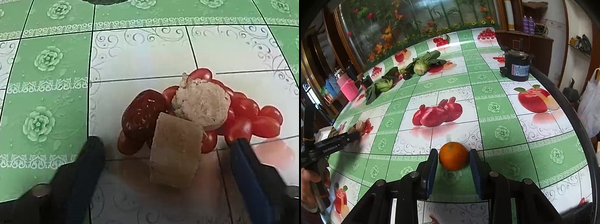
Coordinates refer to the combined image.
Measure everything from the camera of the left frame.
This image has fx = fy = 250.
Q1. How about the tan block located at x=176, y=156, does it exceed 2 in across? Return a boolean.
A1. False

